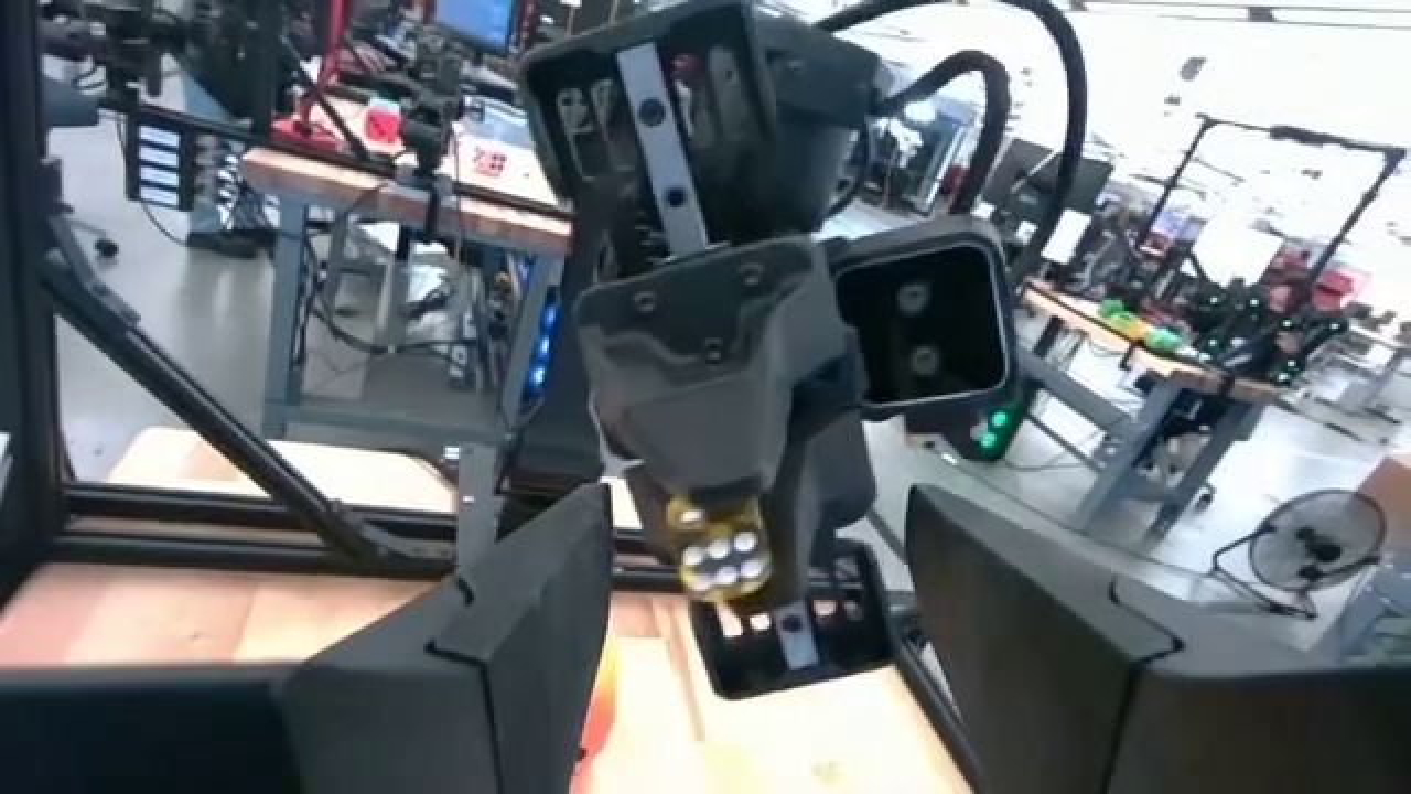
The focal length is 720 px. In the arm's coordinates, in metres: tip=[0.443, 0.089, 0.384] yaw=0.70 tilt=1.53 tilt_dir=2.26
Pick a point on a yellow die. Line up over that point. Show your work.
Yellow die: at (726, 548)
Where the gripper would land: (759, 543)
Gap right in the image ~ -0.004 m
Gap up in the image ~ 0.001 m
Image right, in the arm's axes = (cos(yaw), sin(yaw)) = (cos(0.70), sin(0.70)) = (0.765, 0.644)
Image up, in the arm's axes = (-sin(yaw), cos(yaw)) = (-0.644, 0.765)
Move = gap right * image right + gap up * image up = -0.004 * (0.765, 0.644) + 0.001 * (-0.644, 0.765) = (-0.004, -0.002) m
Target = tip + move = (0.443, 0.089) + (-0.004, -0.002) = (0.439, 0.087) m
Distance to move = sqrt((-0.004)**2 + (-0.002)**2) = 0.004 m
Lined up before the move (within 0.02 m)? 0.004 < 0.02, so yes
